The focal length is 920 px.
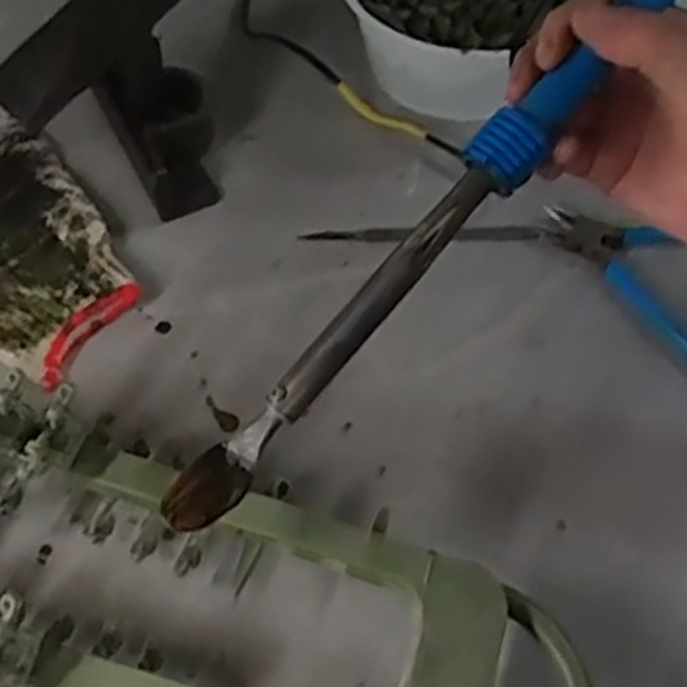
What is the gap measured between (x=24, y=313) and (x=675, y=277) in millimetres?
367

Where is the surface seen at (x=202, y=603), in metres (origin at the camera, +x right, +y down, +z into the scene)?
(-0.066, 0.122, 0.433)

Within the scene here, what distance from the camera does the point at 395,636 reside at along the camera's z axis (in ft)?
1.347

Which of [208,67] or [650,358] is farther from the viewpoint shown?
[208,67]

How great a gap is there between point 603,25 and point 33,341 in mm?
335

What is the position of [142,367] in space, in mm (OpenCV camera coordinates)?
(-110, 13, 507)

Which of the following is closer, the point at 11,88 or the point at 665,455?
the point at 665,455

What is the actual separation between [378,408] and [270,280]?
0.348 ft

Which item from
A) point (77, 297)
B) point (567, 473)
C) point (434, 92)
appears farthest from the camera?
point (434, 92)

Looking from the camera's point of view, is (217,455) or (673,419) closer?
(217,455)

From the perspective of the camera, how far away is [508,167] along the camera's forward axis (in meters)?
0.345

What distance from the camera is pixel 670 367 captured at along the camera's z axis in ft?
1.621

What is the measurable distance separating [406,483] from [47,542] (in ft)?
0.583

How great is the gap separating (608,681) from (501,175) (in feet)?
0.732

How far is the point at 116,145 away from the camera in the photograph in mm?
597

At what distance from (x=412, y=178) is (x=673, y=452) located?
236mm

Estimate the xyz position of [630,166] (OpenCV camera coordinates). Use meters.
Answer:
(0.122, -0.075, 0.387)

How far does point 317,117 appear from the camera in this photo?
59.7cm

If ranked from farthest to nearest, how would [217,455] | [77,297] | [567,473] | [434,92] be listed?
1. [434,92]
2. [77,297]
3. [567,473]
4. [217,455]

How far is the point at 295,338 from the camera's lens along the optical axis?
510mm

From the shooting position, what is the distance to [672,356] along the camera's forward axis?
1.634 ft

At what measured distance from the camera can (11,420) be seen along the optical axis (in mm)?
396

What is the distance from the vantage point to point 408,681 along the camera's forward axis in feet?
1.153
